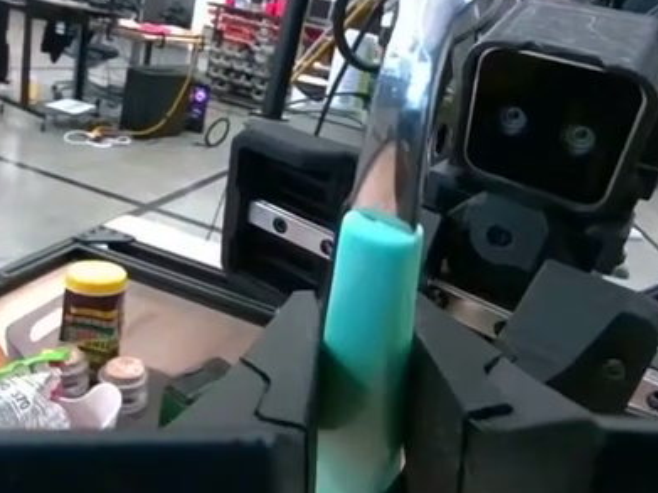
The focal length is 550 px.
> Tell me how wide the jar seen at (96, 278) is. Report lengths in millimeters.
47
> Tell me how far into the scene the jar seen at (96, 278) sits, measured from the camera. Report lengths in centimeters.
45.3
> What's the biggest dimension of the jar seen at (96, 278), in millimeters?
84
